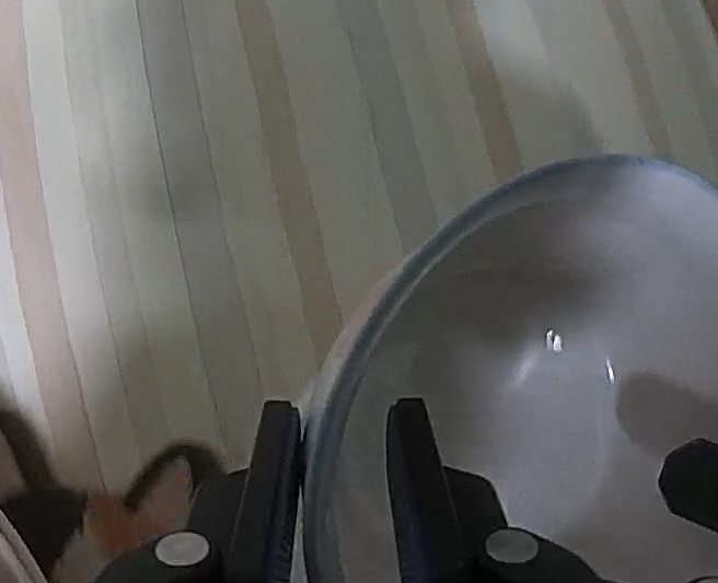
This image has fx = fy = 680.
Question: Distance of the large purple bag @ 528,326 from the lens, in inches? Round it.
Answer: I can't spot any large purple bag.

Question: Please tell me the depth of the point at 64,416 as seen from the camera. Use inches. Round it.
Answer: About 8 in.

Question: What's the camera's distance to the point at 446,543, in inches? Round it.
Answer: Maybe 3 in.

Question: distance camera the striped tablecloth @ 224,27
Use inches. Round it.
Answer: That's 9 in.

